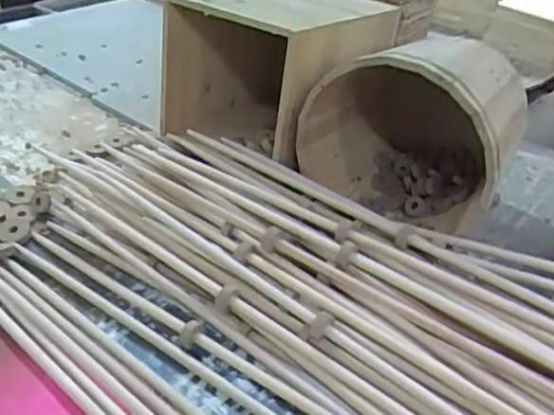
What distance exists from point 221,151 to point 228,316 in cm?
23.3

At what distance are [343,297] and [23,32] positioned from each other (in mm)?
978

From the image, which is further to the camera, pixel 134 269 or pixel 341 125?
pixel 341 125

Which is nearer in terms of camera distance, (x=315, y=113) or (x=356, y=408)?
(x=356, y=408)

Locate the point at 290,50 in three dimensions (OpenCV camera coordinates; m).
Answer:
(0.015, -0.177, 0.652)

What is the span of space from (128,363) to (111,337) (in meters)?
0.039

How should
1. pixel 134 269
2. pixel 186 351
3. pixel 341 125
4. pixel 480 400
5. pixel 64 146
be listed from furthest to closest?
pixel 64 146 > pixel 341 125 > pixel 134 269 > pixel 186 351 > pixel 480 400

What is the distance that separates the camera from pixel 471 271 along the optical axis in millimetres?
569

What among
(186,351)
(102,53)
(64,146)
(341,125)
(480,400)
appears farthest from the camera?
(102,53)

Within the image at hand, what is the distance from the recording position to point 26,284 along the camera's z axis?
1.953 feet

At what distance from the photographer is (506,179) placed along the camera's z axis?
2.732 ft

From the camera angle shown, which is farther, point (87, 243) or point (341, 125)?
point (341, 125)

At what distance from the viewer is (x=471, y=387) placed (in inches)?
18.81

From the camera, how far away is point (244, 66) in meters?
0.822

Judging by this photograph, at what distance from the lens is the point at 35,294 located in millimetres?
587

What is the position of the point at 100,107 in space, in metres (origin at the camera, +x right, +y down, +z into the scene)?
(-0.293, -0.166, 0.960)

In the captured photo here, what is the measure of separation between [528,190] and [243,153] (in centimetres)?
41.4

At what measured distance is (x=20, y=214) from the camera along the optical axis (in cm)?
69.5

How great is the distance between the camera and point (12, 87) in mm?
1004

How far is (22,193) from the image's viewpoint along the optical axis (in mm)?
725

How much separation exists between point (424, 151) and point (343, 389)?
17.40 inches

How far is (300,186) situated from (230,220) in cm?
10.9

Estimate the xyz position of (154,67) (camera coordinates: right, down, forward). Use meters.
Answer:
(-0.232, -0.264, 1.092)
